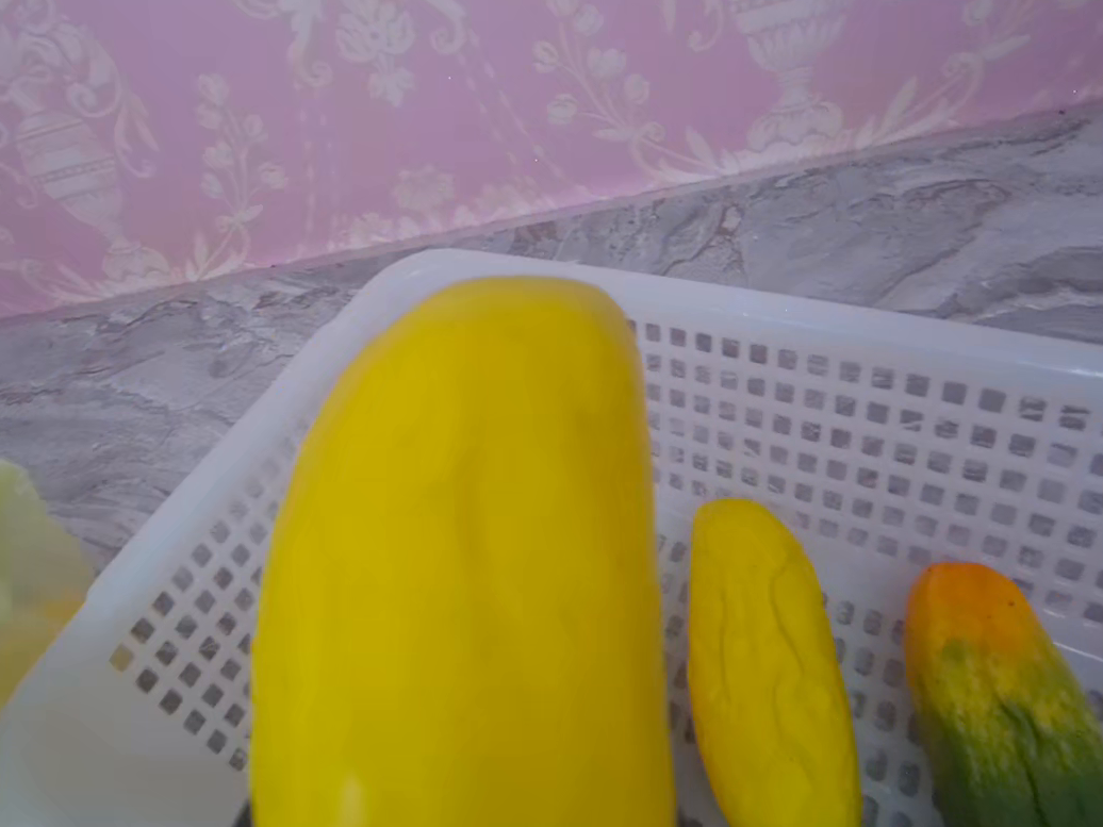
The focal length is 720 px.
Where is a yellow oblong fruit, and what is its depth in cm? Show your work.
Position in the image: (770, 707)
Edge pixels: (691, 701), (840, 678)
Size in pixels = √((840 - 691)² + (701 - 678)²) = 151 px
Actual size ≈ 4.6 cm
Depth = focal length · actual size / size in pixels = 720 · 4.6 / 151 = 21.9 cm
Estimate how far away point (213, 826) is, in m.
0.26
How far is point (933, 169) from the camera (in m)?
0.46
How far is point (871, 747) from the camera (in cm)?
25.0
